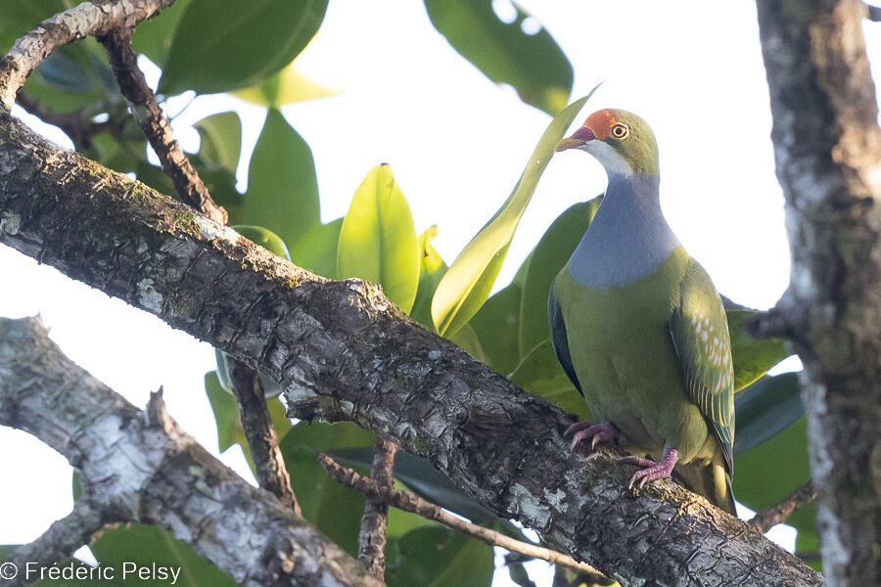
Edge to edge, the bird spans 8.8 cm.
The estimated length of the green leaf at (494,239) is 15.0 cm.
At full length, the thin twig at (441,516) measures close to 15.0 cm.
